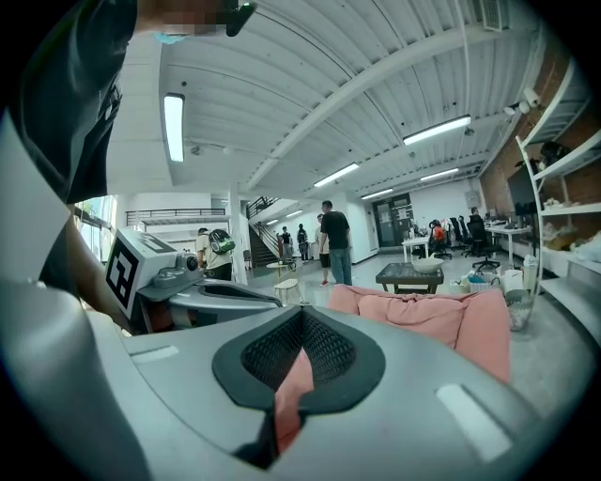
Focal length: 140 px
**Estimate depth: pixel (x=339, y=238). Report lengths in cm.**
Estimated at 245.2 centimetres.

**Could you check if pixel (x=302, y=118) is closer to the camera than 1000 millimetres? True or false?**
false

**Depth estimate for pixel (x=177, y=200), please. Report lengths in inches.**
I'd say 154.0 inches.

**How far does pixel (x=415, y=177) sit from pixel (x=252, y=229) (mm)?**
Around 5959 millimetres, point to point.

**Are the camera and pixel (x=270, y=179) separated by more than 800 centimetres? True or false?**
false

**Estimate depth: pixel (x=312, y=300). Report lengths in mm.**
About 2645 millimetres from the camera.

